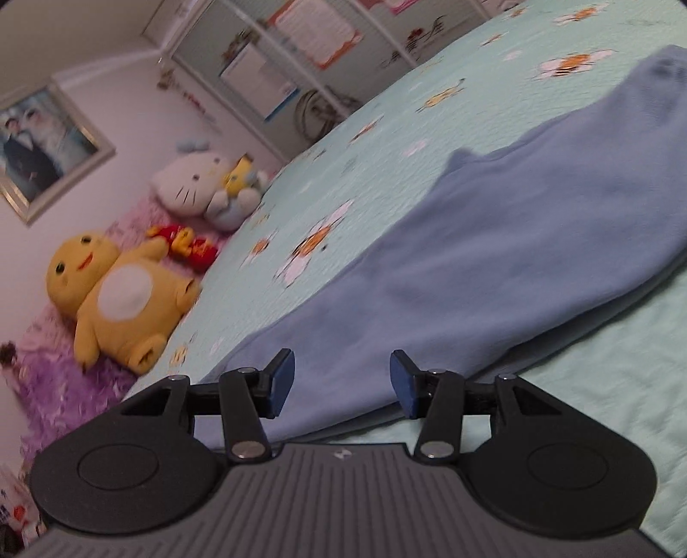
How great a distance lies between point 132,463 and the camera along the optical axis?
0.044 m

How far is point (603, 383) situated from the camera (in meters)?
0.109

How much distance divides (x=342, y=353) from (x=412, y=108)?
705 mm

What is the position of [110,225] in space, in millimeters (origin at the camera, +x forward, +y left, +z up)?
(1357, 1258, 301)

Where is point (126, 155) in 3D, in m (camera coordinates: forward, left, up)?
(1.542, 1.365, 0.785)

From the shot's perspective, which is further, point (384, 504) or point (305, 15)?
point (305, 15)

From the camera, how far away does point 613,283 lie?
11.7 cm

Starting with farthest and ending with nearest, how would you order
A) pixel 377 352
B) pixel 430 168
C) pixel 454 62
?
1. pixel 454 62
2. pixel 430 168
3. pixel 377 352

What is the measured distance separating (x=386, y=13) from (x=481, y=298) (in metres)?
2.474

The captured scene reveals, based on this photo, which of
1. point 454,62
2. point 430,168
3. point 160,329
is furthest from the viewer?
point 160,329

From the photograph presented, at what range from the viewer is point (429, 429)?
0.068 metres

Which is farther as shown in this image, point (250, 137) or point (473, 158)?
point (250, 137)

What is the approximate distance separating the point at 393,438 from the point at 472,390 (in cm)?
9.0

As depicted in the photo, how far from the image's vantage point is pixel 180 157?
59.41 inches

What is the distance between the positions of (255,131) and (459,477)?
2983 millimetres

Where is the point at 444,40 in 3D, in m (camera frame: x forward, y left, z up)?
(1.763, -0.712, 1.746)

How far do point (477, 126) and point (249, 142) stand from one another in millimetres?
2543

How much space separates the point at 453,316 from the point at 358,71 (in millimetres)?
2499

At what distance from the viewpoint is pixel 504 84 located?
0.425 m

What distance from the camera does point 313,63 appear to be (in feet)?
6.821

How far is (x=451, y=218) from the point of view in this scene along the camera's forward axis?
231 millimetres

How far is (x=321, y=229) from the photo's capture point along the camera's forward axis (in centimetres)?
55.5

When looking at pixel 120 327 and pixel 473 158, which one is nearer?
pixel 473 158
